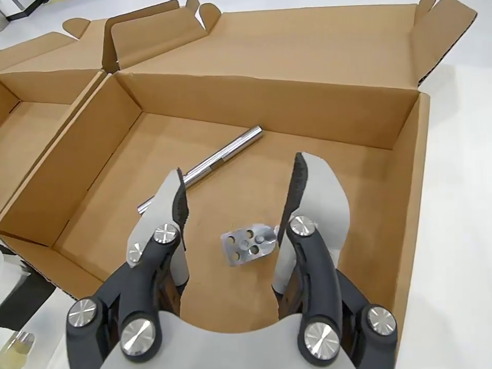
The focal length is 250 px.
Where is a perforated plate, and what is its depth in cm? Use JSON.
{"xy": [247, 244], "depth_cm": 19.6}
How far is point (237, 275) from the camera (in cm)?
20.9
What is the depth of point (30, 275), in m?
0.18
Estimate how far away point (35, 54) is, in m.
0.49
